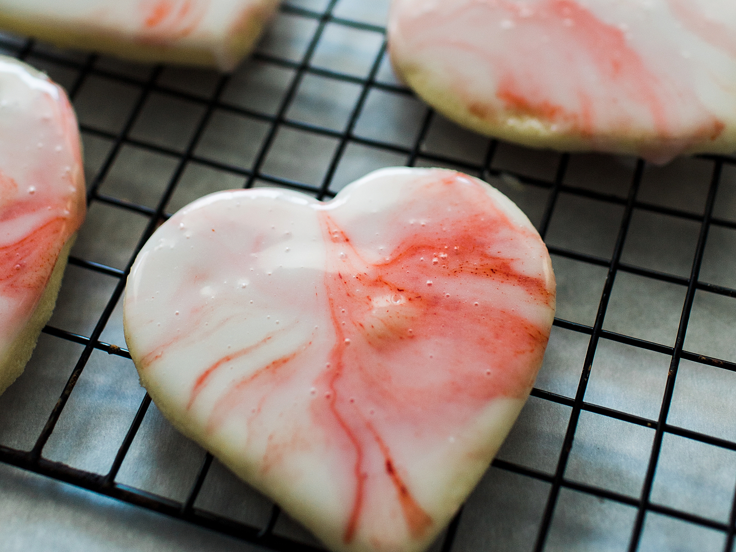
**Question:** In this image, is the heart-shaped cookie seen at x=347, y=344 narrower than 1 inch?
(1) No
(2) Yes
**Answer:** 1

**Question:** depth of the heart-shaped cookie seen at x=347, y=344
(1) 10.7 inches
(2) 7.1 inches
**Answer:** 1

